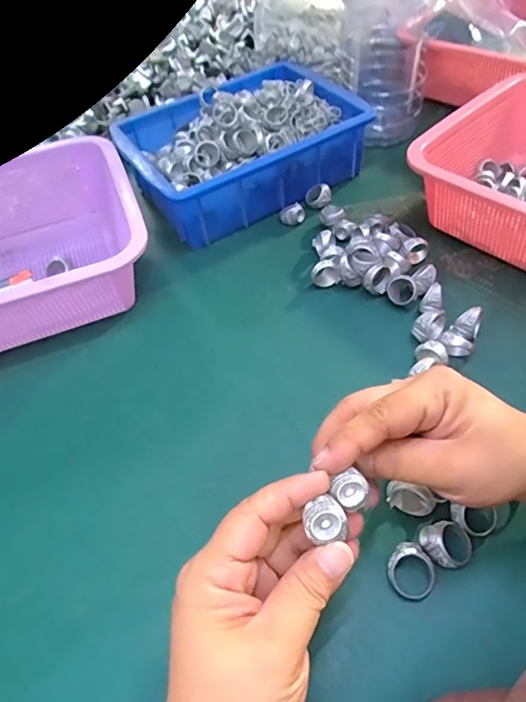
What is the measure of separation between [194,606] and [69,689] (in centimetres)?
13.9

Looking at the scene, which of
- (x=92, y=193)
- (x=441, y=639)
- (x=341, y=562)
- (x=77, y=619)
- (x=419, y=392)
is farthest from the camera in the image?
(x=92, y=193)

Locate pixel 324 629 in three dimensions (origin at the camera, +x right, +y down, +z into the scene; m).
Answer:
(0.036, 0.160, 0.272)

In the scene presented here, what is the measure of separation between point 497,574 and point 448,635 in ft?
0.16

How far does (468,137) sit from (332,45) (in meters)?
0.22

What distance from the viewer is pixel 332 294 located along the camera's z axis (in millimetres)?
432

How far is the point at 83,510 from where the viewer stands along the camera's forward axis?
335 mm

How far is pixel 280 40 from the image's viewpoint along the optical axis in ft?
1.86

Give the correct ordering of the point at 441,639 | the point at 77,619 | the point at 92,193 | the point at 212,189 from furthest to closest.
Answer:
1. the point at 92,193
2. the point at 212,189
3. the point at 77,619
4. the point at 441,639

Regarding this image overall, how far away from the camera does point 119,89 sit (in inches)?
23.74

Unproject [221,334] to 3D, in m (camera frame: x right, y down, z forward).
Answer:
(-0.036, -0.014, 0.412)

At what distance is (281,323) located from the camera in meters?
0.41

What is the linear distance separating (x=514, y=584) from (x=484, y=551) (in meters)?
0.02

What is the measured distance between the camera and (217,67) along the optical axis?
2.048 ft

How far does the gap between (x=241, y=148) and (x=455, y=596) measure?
43.5 centimetres

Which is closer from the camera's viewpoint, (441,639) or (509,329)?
(441,639)

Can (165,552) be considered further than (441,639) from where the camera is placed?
Yes

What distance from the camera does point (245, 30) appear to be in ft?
2.15

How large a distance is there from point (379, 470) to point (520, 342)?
0.700 ft

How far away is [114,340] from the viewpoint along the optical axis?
420mm

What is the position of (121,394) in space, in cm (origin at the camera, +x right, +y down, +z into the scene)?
(-11.5, 3.5, 38.3)

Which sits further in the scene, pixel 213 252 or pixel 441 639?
pixel 213 252

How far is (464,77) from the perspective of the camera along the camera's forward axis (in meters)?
0.54
